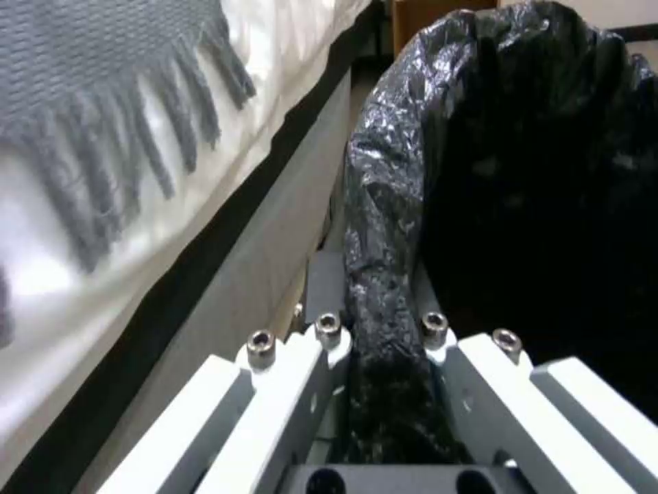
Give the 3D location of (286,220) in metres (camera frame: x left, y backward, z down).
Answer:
(0.085, -0.703, -0.038)

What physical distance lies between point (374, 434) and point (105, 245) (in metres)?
0.284

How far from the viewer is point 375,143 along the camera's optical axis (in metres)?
0.123

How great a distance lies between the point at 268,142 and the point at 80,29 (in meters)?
0.315

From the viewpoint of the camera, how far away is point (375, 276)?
10.2cm

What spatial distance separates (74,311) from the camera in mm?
263

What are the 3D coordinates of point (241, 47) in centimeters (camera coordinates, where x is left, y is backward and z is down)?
(12.4, -48.4, -21.4)

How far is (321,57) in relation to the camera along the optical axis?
71.8 centimetres

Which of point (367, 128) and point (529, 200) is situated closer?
point (367, 128)

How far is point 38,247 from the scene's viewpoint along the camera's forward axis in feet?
0.792

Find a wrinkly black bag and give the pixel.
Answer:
(521, 192)

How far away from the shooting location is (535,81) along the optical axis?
0.159m

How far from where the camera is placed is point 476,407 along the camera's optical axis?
80 mm

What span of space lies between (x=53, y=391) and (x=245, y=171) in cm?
32.8

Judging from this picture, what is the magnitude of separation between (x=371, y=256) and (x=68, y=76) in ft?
0.983

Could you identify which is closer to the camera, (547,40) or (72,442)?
(547,40)

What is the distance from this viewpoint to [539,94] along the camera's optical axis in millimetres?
162

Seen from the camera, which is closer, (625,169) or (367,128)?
(367,128)
